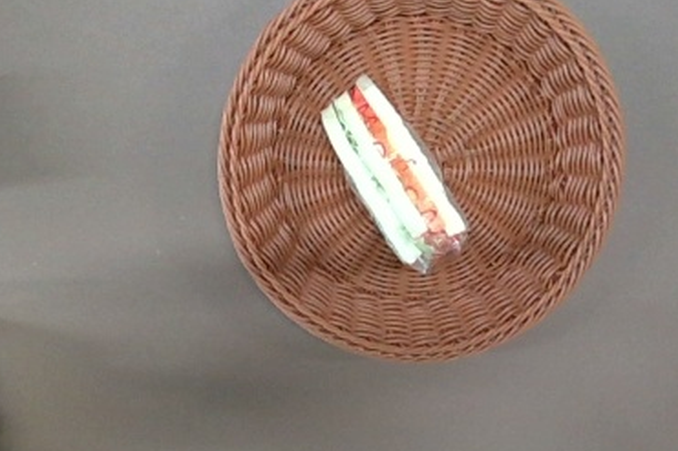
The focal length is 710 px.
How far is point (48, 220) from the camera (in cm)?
57.8
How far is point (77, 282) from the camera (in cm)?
59.4
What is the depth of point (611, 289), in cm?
59.7
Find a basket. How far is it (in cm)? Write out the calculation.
Position in the image: (490, 70)
Opposite edges: (220, 157), (622, 157)
Span in the image = 622 − 220 = 402 px
Real span ≈ 28.9 cm
Depth = focal length × real span ÷ span in the image = 710 × 28.9 ÷ 402 = 51.0 cm
